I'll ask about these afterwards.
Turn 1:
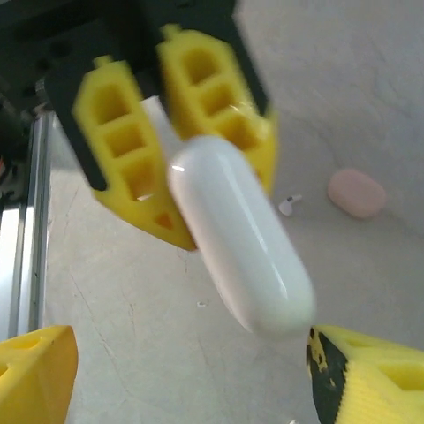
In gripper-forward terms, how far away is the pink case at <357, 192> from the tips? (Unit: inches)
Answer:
Around 10.8 inches
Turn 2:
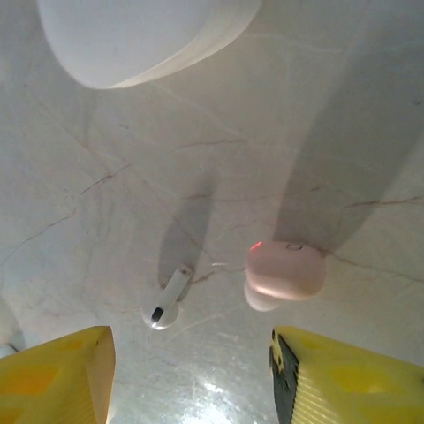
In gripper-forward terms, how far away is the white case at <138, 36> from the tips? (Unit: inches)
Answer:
Around 0.6 inches
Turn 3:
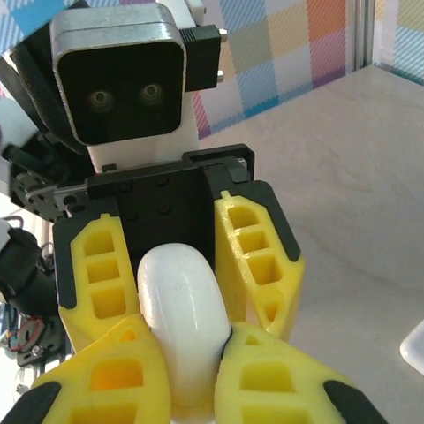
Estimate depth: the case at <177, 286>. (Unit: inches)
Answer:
Around 3.2 inches
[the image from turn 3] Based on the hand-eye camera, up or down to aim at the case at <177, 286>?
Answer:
Up
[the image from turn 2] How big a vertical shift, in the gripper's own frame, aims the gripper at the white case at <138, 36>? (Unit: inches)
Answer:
2.9 inches up
